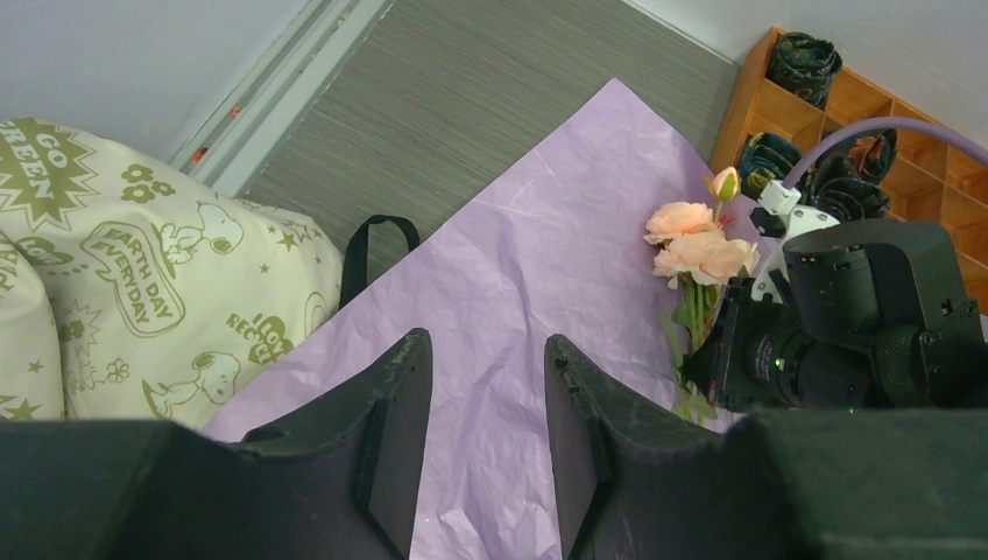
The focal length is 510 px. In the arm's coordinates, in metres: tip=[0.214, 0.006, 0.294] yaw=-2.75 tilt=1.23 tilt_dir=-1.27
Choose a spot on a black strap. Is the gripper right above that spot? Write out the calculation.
Black strap: pixel (354, 261)
Spot straight below the gripper: (403, 421)
Error right in the image ≈ -0.049 m
Error up in the image ≈ 0.115 m
Image right, in the arm's axes = (cos(yaw), sin(yaw)) = (cos(-2.75), sin(-2.75)) = (-0.924, -0.382)
Image up, in the arm's axes = (-sin(yaw), cos(yaw)) = (0.382, -0.924)
Move = error right × image right + error up × image up = -0.049 × (-0.924, -0.382) + 0.115 × (0.382, -0.924) = (0.089, -0.088) m
Goal = tip + move = (0.214, 0.006) + (0.089, -0.088) = (0.303, -0.082) m
Length of the move = √(0.089² + (-0.088)²) = 0.125 m
Lined up (within 0.02 m)? 0.125 ≥ 0.02, so no
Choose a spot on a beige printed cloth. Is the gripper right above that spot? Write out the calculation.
Beige printed cloth: pixel (169, 282)
Spot straight below the gripper: (403, 421)
Error right in the image ≈ -0.149 m
Error up in the image ≈ 0.066 m
Image right, in the arm's axes = (cos(yaw), sin(yaw)) = (cos(-2.75), sin(-2.75)) = (-0.924, -0.382)
Image up, in the arm's axes = (-sin(yaw), cos(yaw)) = (0.382, -0.924)
Move = error right × image right + error up × image up = -0.149 × (-0.924, -0.382) + 0.066 × (0.382, -0.924) = (0.163, -0.004) m
Goal = tip + move = (0.214, 0.006) + (0.163, -0.004) = (0.377, 0.002) m
Length of the move = √(0.163² + (-0.004)²) = 0.163 m
Lined up (within 0.02 m)? 0.163 ≥ 0.02, so no
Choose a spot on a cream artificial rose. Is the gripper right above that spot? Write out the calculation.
Cream artificial rose: pixel (684, 218)
Spot straight below the gripper: (403, 421)
Error right in the image ≈ 0.241 m
Error up in the image ≈ 0.181 m
Image right, in the arm's axes = (cos(yaw), sin(yaw)) = (cos(-2.75), sin(-2.75)) = (-0.924, -0.382)
Image up, in the arm's axes = (-sin(yaw), cos(yaw)) = (0.382, -0.924)
Move = error right × image right + error up × image up = 0.241 × (-0.924, -0.382) + 0.181 × (0.382, -0.924) = (-0.154, -0.259) m
Goal = tip + move = (0.214, 0.006) + (-0.154, -0.259) = (0.060, -0.253) m
Length of the move = √((-0.154)² + (-0.259)²) = 0.301 m
Lined up (within 0.02 m)? 0.301 ≥ 0.02, so no
